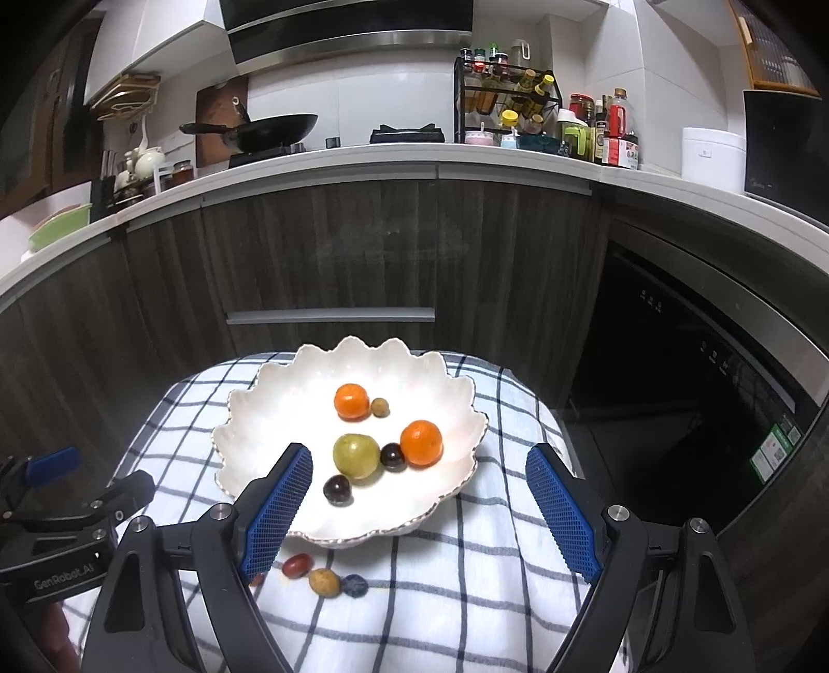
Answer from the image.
[request] Cutting a taut straight cable from the camera to each object, which object, the blue berry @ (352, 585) or the large orange @ (421, 442), gets the longer cable?
[reply] the large orange
[request] Dragging both straight at the camera, does the large orange @ (421, 442) reach it after the blue berry?
[reply] yes
[request] Sweeping upward from the bottom border of the picture, would the large orange @ (421, 442) be reached after the blue berry?
[reply] yes
